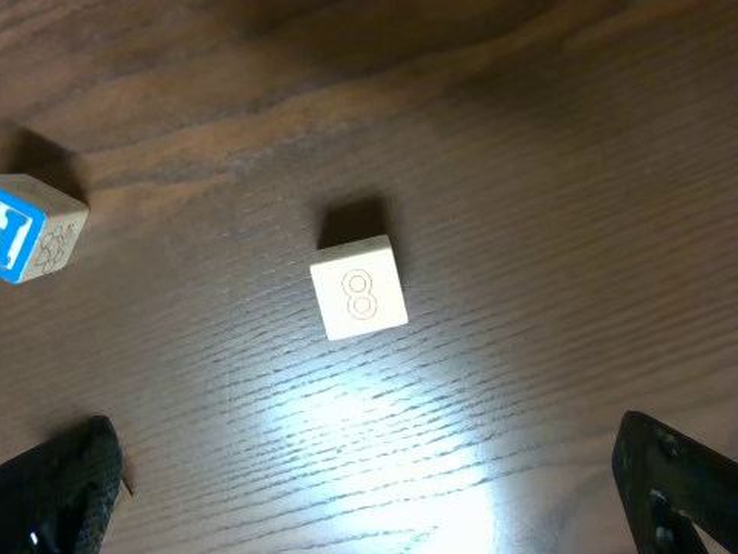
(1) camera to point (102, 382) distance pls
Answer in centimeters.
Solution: approx. 22 centimeters
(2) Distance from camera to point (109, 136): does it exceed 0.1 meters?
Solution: yes
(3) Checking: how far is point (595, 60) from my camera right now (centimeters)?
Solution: approx. 19 centimeters
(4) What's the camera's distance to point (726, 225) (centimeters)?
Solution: approx. 21 centimeters
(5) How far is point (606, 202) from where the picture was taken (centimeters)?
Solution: approx. 21 centimeters
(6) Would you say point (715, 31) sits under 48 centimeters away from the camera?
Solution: yes
